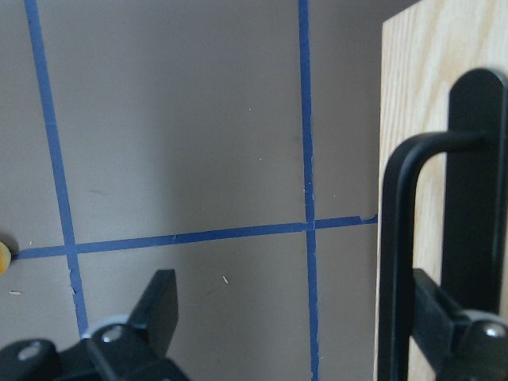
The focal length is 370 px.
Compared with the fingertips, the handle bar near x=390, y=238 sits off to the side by thirty-four millimetres to the right.
